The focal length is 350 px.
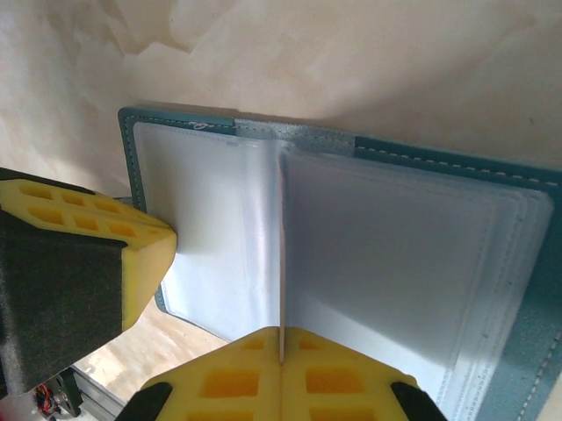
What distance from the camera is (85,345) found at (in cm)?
11.5

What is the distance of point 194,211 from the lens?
13.3 centimetres

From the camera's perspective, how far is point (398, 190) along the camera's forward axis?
9.3cm

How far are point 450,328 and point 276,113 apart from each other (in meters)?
0.083

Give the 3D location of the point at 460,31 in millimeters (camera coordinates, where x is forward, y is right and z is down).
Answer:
(76, 40, -41)

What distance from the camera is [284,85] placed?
103mm

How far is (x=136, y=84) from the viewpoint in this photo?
134 mm

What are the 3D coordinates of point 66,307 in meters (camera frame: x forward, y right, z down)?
(0.105, -0.066, 0.029)

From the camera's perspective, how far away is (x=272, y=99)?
0.350ft

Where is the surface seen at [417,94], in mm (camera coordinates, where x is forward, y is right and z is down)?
(85, 34, -30)

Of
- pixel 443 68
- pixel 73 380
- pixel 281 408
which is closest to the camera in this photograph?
pixel 281 408

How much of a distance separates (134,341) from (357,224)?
19.0 centimetres

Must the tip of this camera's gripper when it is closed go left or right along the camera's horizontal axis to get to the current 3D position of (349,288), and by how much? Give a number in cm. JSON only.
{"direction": "right", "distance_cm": 2.2}

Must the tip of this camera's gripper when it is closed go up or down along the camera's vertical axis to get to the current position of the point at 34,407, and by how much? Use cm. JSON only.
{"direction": "down", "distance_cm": 19.4}

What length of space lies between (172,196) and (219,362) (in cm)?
8.3

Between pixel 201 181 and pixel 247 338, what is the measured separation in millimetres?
63

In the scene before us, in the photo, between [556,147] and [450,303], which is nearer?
[556,147]

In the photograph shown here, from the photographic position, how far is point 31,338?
0.101 metres

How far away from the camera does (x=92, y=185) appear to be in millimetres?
179

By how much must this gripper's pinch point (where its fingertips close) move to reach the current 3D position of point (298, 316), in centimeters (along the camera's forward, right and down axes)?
(3.4, 0.6, 0.2)

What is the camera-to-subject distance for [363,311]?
0.369 feet

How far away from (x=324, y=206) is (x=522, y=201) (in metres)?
0.050

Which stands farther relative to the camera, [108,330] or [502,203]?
[108,330]

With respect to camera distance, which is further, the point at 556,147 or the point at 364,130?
the point at 364,130

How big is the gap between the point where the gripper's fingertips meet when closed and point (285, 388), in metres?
0.032

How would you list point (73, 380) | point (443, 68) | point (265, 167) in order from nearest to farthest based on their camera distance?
point (443, 68) < point (265, 167) < point (73, 380)
